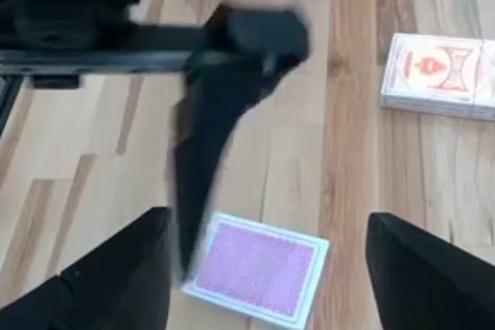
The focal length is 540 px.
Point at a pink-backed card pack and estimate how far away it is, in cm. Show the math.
Position in the image: (259, 269)
Endpoints: (241, 313), (271, 225)
Apparent size = sqrt((271 - 241)^2 + (313 - 225)^2) = 93 px
True size: about 6.7 cm
Depth = focal length * true size / apparent size = 540 * 6.7 / 93 = 38.9 cm
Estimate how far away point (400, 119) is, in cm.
44.4
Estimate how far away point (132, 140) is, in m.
0.50
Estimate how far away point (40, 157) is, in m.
0.52
